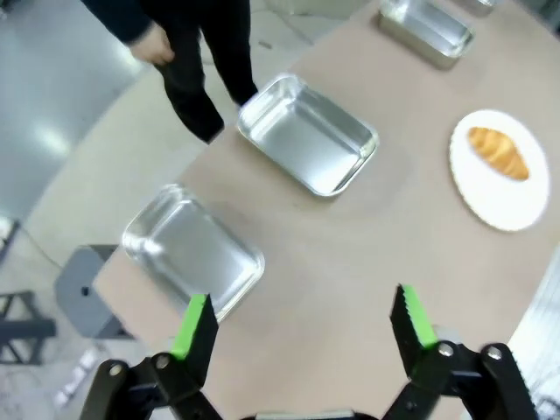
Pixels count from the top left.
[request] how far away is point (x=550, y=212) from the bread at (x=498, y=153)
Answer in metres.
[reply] 0.180 metres
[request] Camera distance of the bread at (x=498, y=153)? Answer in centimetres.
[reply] 42.9 centimetres
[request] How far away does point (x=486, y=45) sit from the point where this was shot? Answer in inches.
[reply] 20.5 inches
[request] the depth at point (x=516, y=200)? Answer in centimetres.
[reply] 44.0 centimetres
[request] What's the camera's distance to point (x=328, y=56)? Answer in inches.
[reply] 20.5 inches
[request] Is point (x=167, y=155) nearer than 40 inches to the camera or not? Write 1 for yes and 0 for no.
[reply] 0
